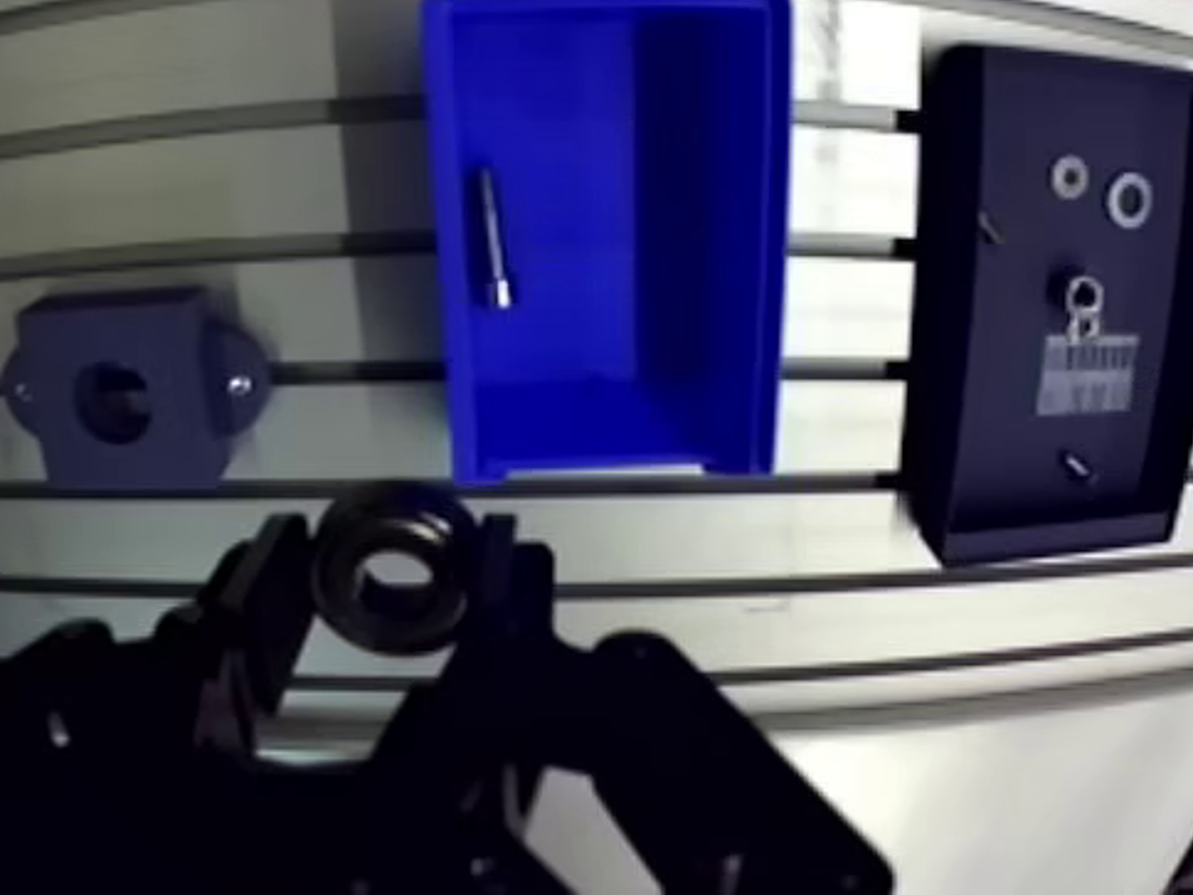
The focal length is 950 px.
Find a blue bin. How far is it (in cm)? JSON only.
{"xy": [610, 85], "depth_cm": 31.3}
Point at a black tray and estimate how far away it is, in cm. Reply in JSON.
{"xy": [1016, 420], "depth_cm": 36.7}
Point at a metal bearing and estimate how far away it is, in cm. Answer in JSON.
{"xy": [1127, 213], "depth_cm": 32.9}
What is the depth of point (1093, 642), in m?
0.434
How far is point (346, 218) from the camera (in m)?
0.330
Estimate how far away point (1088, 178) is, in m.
0.325
